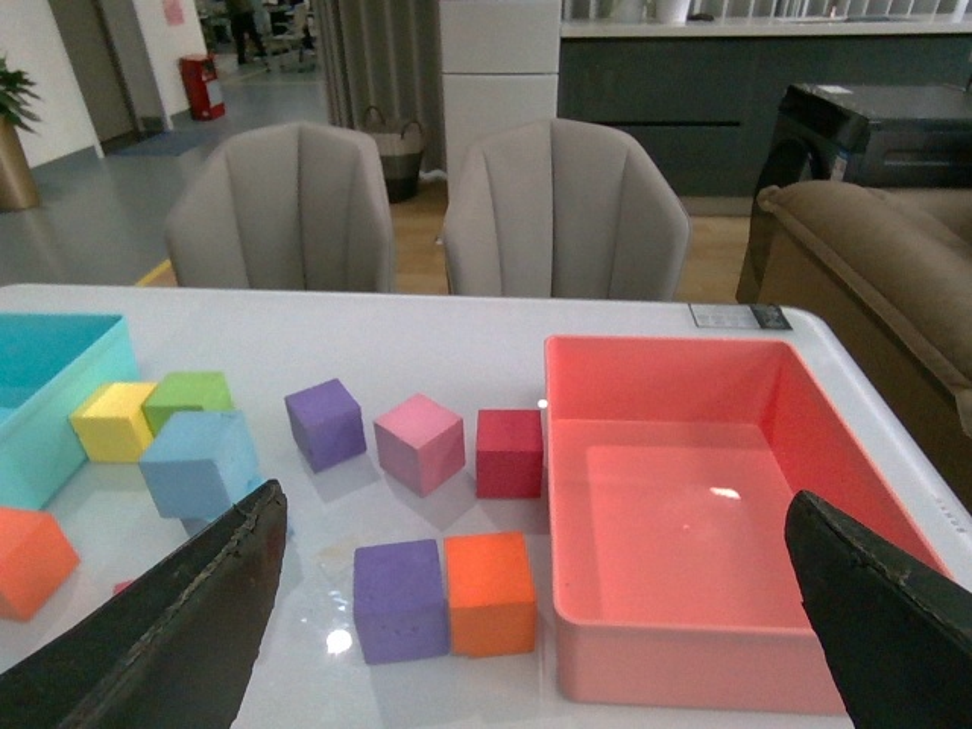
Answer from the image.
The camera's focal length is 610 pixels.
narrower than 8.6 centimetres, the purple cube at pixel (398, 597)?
Yes.
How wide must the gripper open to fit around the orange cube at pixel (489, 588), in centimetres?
5.8
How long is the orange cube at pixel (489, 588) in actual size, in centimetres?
8.4
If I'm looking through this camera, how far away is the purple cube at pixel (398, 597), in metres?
0.405
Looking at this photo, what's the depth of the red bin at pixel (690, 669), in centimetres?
37.0
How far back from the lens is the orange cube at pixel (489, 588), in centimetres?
41.0
